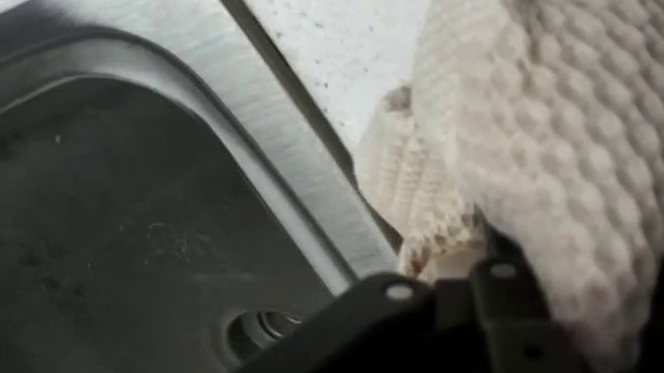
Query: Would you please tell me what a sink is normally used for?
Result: A sink is normally used for washing things and draining away water.
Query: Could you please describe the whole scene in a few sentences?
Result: A stainless steel sink with a dark basin and a drain fills the left side of the view. On the right, a cream cloth with a bumpy, waffle-like texture hangs over a pale speckled counter. Black gripper parts with round silver fasteners reach in from the bottom edge.
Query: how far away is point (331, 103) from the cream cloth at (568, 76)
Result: ~16.5cm
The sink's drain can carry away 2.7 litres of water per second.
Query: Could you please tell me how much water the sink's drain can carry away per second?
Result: The drain can carry away 2.7 litres of water per second.
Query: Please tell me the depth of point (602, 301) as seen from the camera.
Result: ~11.3cm
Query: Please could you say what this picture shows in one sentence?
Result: The picture shows a close view of a black gripper by a textured cream cloth, next to a metal sink.
